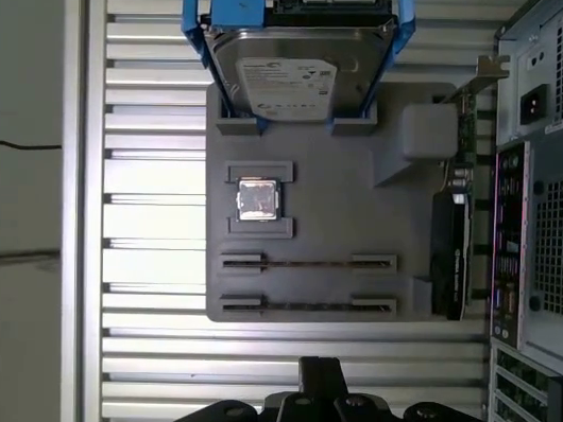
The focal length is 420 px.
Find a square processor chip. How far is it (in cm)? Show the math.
Pixel: (258, 198)
Endpoints: (236, 199), (279, 199)
Apparent size = 279 − 236 = 43 px
True size ≈ 3.6 cm
Distance = focal length × true size / apparent size = 420 × 3.6 / 43 = 35.2 cm
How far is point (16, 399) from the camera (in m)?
1.18
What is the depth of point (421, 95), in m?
0.36
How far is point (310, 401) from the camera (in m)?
0.12
